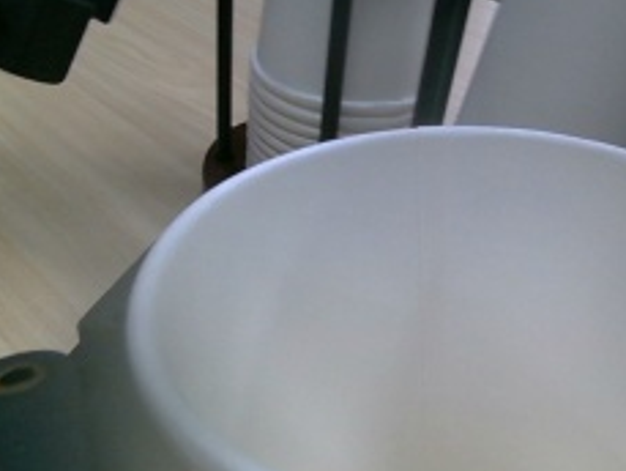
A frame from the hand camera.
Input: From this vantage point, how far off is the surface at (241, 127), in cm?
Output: About 28.7 centimetres from the camera.
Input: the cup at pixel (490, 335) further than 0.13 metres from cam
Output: No.
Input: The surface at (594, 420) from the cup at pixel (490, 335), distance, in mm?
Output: approx 20 millimetres
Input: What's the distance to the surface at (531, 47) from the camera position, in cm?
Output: The camera is 14.0 centimetres from the surface at (531, 47).
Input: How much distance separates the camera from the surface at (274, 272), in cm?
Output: The surface at (274, 272) sits about 8.7 centimetres away.
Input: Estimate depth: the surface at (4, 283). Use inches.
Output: Looks like 8.6 inches.
